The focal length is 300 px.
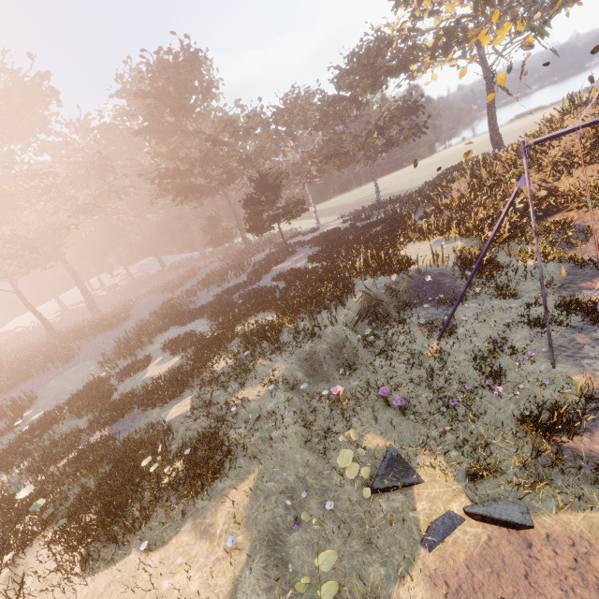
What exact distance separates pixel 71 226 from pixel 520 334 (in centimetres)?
5344

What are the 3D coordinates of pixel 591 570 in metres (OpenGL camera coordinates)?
(4.92, -4.56, -5.04)

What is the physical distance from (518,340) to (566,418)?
362 cm

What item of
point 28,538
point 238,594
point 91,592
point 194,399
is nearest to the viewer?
point 238,594

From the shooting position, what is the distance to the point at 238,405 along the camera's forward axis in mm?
11430

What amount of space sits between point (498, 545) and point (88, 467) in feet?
46.1

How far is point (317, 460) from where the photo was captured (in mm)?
8734

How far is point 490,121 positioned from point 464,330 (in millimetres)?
36937

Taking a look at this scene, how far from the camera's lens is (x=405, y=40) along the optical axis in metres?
31.6

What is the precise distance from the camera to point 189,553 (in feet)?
23.2

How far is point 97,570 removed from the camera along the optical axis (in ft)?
25.4

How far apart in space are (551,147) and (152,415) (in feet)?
90.7

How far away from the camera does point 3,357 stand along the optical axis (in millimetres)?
38812

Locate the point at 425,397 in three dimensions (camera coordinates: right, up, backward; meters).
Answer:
(4.01, -3.12, -9.54)

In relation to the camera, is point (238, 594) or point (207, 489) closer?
point (238, 594)

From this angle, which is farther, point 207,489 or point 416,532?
point 207,489

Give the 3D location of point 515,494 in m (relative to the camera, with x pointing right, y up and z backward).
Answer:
(4.55, -4.12, -6.32)

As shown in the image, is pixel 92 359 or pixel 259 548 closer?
pixel 259 548

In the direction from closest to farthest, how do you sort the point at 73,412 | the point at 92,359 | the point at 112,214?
1. the point at 73,412
2. the point at 92,359
3. the point at 112,214

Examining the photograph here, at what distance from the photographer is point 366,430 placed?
946cm

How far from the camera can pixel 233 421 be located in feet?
35.6

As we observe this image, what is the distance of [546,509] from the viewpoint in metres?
5.98

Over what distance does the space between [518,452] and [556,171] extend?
1850cm
